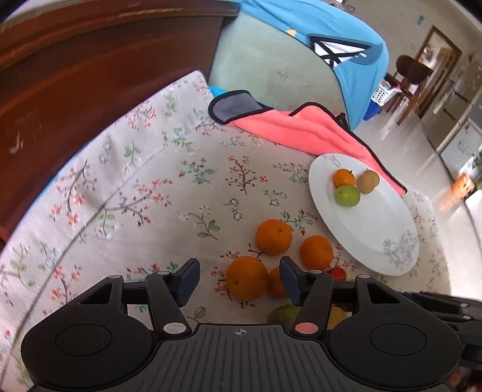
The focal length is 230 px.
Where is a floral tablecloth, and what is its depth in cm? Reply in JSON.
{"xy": [181, 187], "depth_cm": 22.1}
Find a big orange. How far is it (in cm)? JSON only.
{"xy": [246, 278], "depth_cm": 15.9}
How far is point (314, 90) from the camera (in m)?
0.360
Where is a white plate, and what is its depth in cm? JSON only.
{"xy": [377, 229], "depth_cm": 26.4}
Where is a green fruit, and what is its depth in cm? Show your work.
Position in the image: (347, 195)
Edges: (347, 184), (347, 207)
Span in pixels = 207 - 184 = 23 px
True span ~ 2.7 cm
Depth = focal length * true span / span in pixels = 230 * 2.7 / 23 = 27.0 cm
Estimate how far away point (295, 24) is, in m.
0.282
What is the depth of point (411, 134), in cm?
195.7
